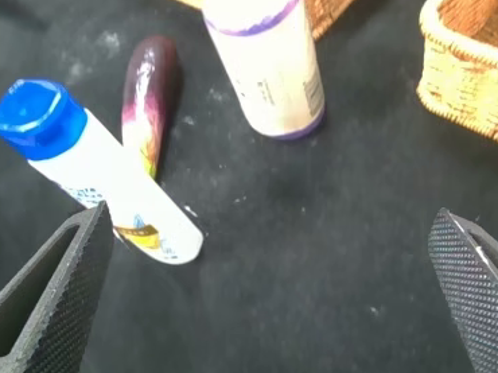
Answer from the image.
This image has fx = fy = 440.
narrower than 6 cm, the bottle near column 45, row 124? Yes
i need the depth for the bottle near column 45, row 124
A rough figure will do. 8 in
